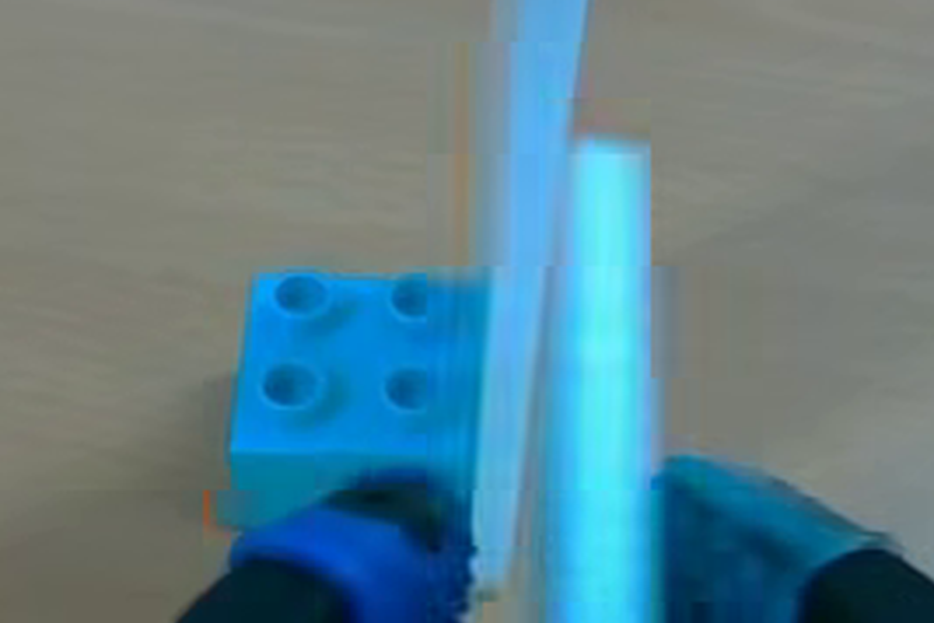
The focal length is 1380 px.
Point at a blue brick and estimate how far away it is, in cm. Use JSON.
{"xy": [362, 365], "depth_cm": 16.6}
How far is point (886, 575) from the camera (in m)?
0.116
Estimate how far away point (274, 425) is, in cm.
15.9
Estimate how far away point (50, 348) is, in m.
0.210
